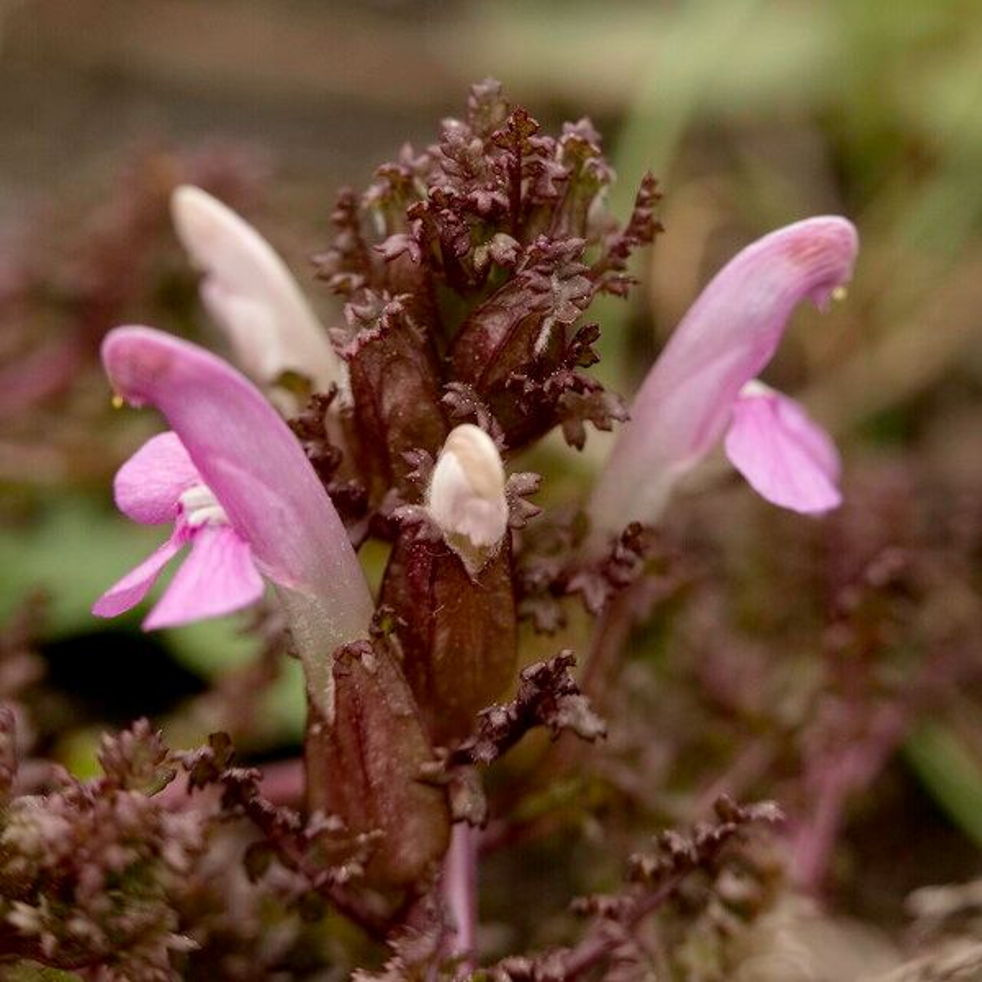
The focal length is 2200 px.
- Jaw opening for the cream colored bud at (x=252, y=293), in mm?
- The real width of the cream colored bud at (x=252, y=293) is roughly 5 mm.
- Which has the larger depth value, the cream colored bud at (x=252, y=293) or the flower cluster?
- Of the cream colored bud at (x=252, y=293) and the flower cluster, the one sitting further away is the cream colored bud.
